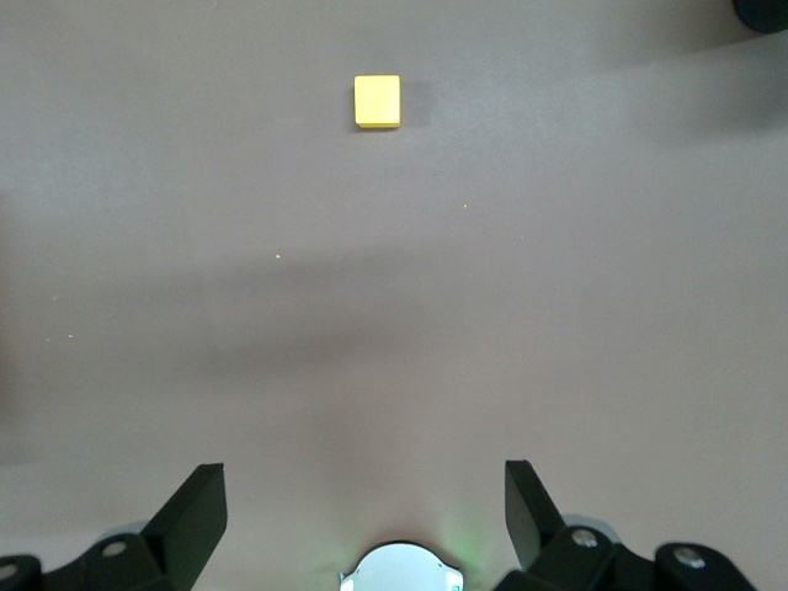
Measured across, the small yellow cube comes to 0.049 metres.
